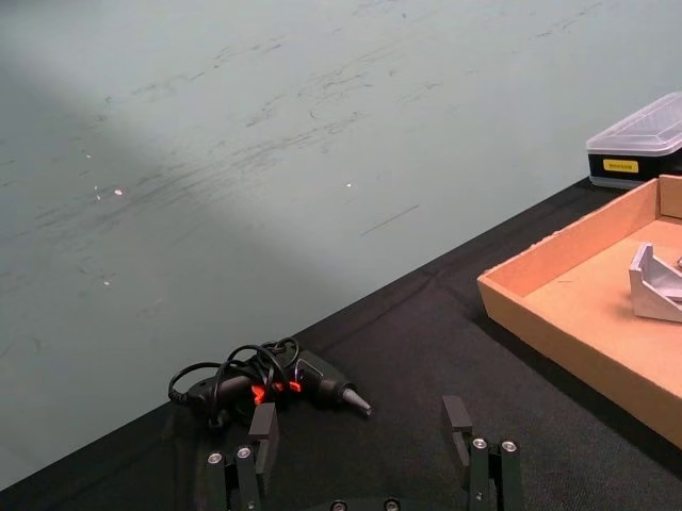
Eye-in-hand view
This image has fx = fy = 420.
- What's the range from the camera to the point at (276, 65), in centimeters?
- 61 centimeters
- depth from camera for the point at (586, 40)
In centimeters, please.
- 75 centimeters
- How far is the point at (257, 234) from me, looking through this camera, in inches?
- 27 inches
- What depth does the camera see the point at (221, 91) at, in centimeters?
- 60 centimeters
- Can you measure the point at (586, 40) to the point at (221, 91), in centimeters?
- 65 centimeters
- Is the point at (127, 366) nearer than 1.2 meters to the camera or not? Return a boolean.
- True
